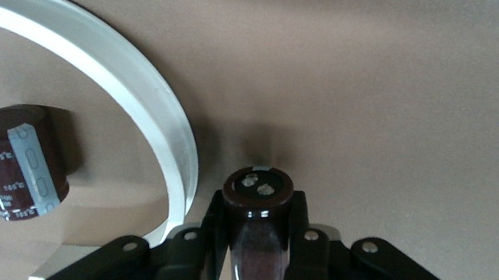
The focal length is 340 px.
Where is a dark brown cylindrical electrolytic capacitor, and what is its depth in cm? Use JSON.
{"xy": [33, 181], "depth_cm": 14.8}
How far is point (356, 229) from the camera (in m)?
0.180
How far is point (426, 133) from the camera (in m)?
0.150
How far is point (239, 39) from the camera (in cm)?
13.6
